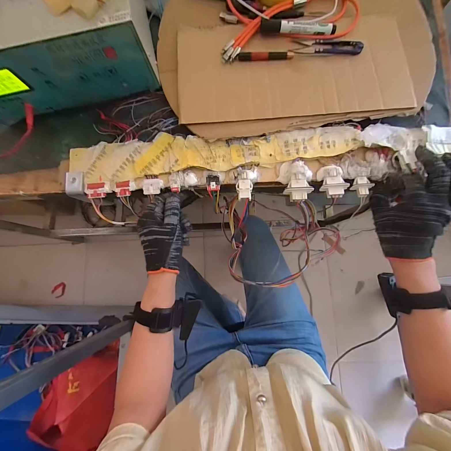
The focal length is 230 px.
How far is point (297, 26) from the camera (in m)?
0.389
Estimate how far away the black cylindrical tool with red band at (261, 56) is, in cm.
39.5
